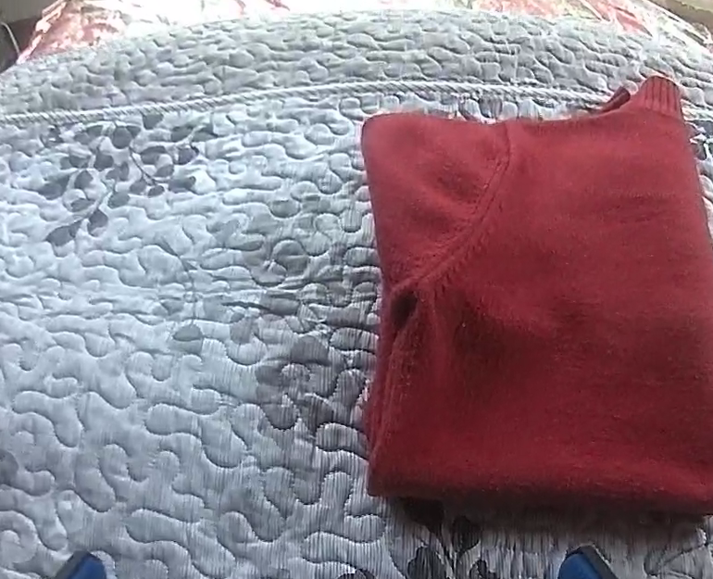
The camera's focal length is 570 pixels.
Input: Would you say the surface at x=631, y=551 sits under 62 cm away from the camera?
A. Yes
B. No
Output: A
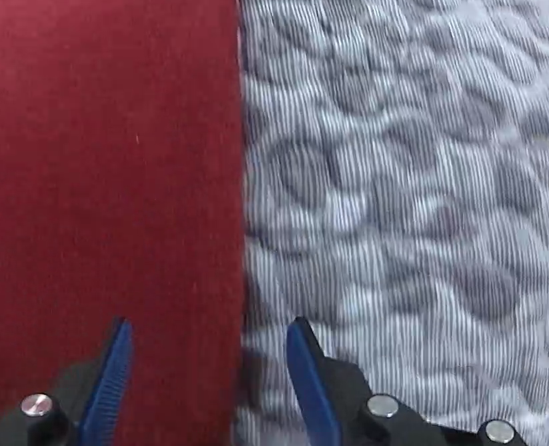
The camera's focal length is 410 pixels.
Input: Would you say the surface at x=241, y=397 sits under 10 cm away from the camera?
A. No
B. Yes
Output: A
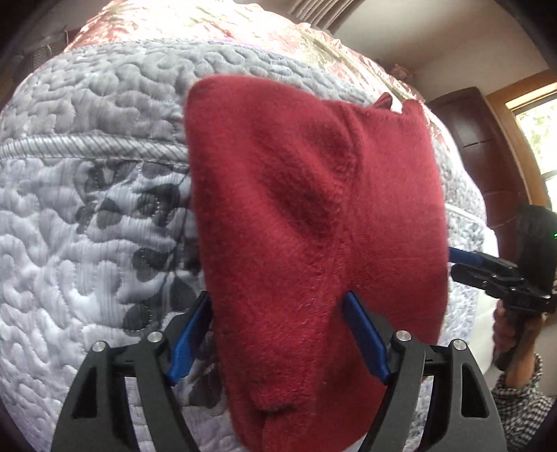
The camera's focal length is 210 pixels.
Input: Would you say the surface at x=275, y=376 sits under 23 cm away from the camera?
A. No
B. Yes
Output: B
